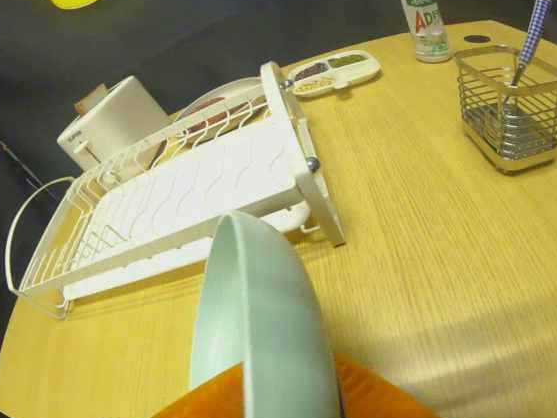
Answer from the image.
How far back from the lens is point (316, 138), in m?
~0.413 meters.
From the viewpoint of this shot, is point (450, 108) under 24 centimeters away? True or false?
False.
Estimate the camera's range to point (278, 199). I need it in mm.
~231 millimeters.
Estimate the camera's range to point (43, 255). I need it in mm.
~373 millimeters.
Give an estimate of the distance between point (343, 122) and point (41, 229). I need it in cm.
~94.8 centimeters.
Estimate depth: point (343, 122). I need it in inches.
~16.3 inches.
